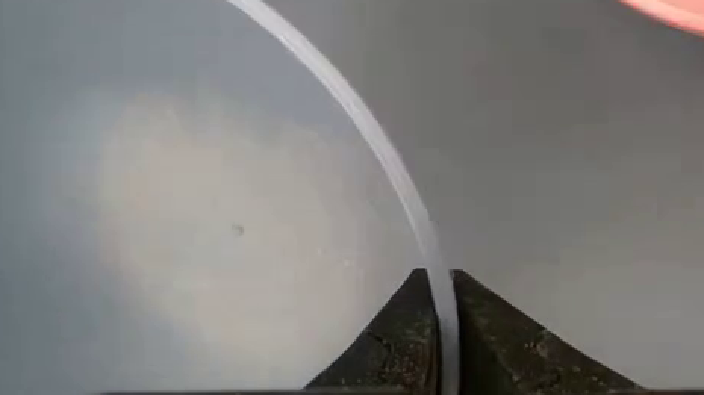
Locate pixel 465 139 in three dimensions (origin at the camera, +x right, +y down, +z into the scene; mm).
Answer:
(46, -23, 193)

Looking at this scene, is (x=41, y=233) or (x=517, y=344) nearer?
(x=517, y=344)

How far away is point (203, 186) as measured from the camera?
5.25 inches

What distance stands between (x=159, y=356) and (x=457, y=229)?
0.116m

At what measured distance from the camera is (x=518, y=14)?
18.1 cm

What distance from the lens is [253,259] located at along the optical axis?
13.5cm

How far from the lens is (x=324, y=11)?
227mm

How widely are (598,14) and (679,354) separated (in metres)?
0.121

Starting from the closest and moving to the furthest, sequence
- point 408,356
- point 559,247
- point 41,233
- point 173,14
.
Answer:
1. point 408,356
2. point 173,14
3. point 41,233
4. point 559,247

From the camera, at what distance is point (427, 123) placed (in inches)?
7.95

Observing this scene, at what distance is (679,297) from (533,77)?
0.093m

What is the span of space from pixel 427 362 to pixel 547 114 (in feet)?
0.455

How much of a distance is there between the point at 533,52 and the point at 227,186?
4.81 inches

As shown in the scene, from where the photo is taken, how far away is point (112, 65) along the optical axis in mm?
122

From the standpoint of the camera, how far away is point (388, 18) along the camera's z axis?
210mm

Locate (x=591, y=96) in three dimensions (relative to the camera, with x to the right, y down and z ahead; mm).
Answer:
(86, -36, 169)

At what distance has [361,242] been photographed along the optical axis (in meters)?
0.120

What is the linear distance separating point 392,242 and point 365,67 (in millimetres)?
122

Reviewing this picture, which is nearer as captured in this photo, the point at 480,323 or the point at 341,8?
the point at 480,323

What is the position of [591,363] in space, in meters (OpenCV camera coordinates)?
(0.032, 0.022, 0.062)

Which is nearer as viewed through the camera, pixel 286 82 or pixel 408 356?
pixel 408 356

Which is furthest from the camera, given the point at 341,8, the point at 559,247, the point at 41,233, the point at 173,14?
the point at 341,8

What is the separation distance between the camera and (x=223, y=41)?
0.111 m
